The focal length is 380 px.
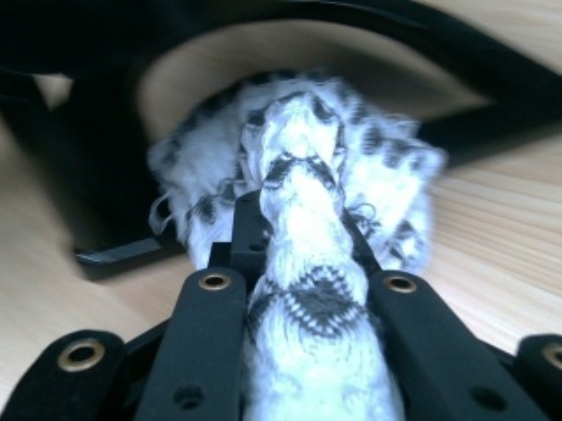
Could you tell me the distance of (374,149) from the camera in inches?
4.86

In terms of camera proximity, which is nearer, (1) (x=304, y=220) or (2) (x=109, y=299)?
(1) (x=304, y=220)

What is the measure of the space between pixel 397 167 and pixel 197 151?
0.064 m

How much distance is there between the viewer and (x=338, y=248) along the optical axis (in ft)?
0.256

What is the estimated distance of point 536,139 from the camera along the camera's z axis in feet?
0.645

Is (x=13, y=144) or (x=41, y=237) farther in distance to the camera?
(x=13, y=144)

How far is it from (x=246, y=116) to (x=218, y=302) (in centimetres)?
6.2

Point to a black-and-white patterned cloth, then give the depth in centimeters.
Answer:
(304, 176), 9.0 centimeters

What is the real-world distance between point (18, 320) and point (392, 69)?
243 mm

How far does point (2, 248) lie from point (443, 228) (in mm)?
183

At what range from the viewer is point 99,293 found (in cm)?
13.8

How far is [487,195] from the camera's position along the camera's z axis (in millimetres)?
176

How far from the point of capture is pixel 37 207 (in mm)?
164

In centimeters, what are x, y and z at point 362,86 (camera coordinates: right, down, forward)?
(4.9, -7.5, 23.6)

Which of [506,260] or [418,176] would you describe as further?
[506,260]

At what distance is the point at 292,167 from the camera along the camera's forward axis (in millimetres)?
92

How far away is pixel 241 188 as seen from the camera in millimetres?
108

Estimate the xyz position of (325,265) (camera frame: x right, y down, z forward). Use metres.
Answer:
(0.008, 0.010, 0.073)
